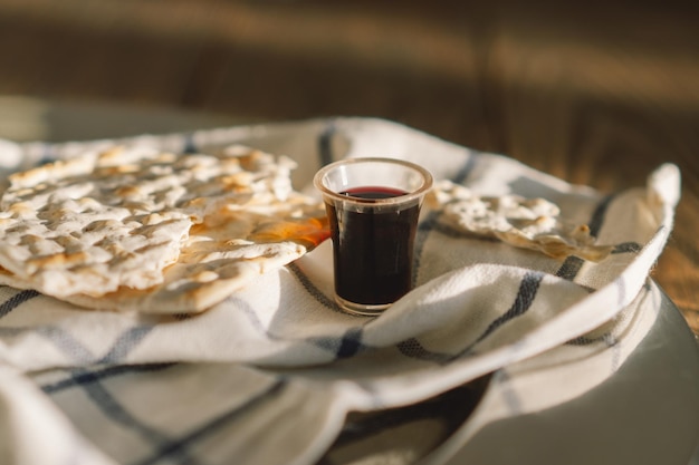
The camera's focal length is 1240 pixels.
> I want to know how far the spot at pixel (130,317) is from the flatbread @ (514,221). Report lengths in centimetres. Number only.
13.0
> The glass cup @ (372,228) is how far from the camera in centimetres? Number only.
34.9
> is the flatbread @ (514,221) further away than 20 centimeters from cam
Yes or no?
Yes.
> From the camera, how far is the spot at pixel (446,309) in centimetres? Number only.
33.1
> how far away is the spot at pixel (337,335) from the camera in this shot
Report lengths in centimetres. Number only.
32.8
> how far away is the spot at pixel (130,317) from the camera in this shot
Report lengths in centimetres. Number only.
32.3
> Estimate the true distance between the glass cup @ (372,228) and the spot at pixel (337,335). Report lengths in centimetres. Number only.
3.7
> I want to know how far the spot at pixel (134,347) is from the camera. Report lengths in centimetres. Number only.
31.6
